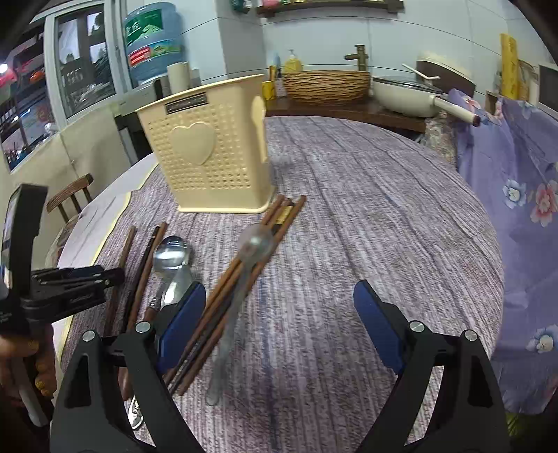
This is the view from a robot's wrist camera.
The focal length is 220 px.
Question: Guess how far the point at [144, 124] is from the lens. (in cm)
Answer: 18.9

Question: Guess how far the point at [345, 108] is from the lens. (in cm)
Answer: 66.2

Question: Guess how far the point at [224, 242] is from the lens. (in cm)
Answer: 22.0

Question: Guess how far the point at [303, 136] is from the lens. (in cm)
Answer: 44.3

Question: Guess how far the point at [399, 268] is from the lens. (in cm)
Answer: 17.0

